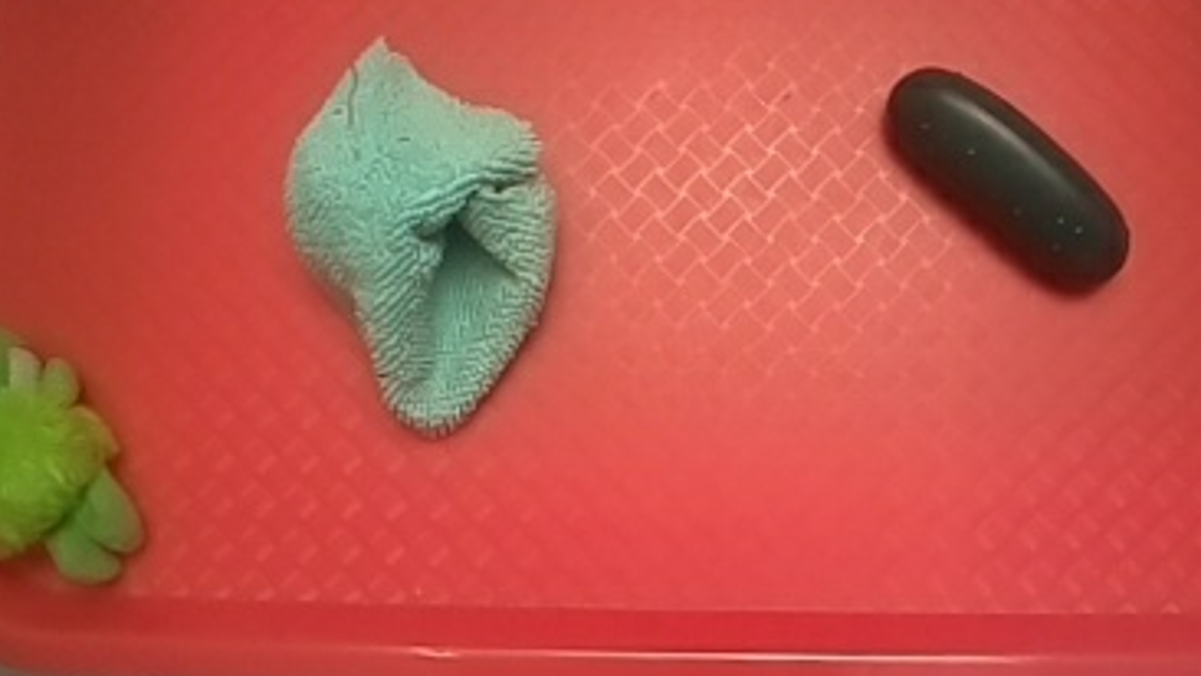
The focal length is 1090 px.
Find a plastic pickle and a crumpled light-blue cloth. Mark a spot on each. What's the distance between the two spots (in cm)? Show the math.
Plastic pickle: pixel (1009, 178), depth ≈ 27.4 cm
Crumpled light-blue cloth: pixel (428, 231), depth ≈ 26.6 cm
Gap across the image ≈ 14.7 cm
Depth gap = 27.4 − 26.6 = 0.8 cm
Straight-line distance = √(gap across the image² + depth gap²) = √(14.7² + 0.8²) = 14.7 cm
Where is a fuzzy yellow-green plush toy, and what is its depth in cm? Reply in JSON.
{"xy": [4, 451], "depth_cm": 27.1}
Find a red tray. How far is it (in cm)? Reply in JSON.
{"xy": [654, 543], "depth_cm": 29.0}
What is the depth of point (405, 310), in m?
0.273
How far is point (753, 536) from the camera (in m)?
0.289
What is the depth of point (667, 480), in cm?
29.1
